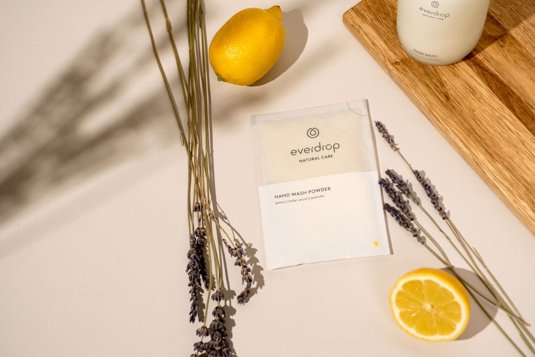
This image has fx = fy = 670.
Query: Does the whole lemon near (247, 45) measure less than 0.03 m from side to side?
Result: No.
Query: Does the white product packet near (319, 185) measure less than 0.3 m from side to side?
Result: Yes.
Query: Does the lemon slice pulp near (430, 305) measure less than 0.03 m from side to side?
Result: No.
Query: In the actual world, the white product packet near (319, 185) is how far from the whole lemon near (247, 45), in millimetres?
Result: Best guess: 137 mm.
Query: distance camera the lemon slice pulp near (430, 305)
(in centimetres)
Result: About 52.3 cm.
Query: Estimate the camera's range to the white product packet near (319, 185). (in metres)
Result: About 0.590 m from the camera.
